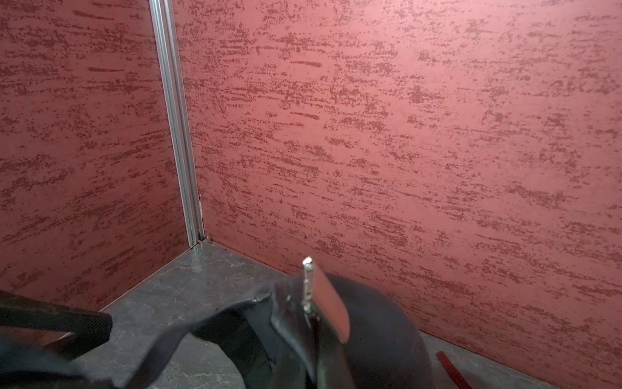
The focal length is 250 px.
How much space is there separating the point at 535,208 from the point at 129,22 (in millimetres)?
801

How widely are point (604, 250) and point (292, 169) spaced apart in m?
0.506

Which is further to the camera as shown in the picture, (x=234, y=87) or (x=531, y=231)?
(x=234, y=87)

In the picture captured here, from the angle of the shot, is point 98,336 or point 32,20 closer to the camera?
point 98,336

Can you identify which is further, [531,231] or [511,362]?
[511,362]

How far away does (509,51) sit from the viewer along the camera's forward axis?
0.319 m

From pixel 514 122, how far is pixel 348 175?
0.263 metres

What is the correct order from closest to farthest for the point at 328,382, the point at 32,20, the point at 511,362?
the point at 328,382 < the point at 32,20 < the point at 511,362

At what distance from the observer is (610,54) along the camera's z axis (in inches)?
11.10

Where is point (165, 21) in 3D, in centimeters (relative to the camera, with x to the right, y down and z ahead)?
(-32.3, -36.1, 55.0)

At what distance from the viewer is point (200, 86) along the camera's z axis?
0.595 meters

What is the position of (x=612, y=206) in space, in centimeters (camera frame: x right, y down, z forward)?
(39.8, 1.4, 33.3)

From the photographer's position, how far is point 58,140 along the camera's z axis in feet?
1.521

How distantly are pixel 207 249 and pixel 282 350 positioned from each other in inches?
28.49

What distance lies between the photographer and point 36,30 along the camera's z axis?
0.402 m

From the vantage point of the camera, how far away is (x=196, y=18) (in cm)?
52.9

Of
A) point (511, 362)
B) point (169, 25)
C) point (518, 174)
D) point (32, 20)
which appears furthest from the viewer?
point (169, 25)

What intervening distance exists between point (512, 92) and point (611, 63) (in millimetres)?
92

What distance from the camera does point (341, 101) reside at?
0.445 m

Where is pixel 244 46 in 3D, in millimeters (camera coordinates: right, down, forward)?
(-134, -279, 499)

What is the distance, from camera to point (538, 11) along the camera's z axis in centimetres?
29.3

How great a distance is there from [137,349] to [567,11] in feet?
2.629

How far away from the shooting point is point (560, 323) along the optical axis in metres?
0.419
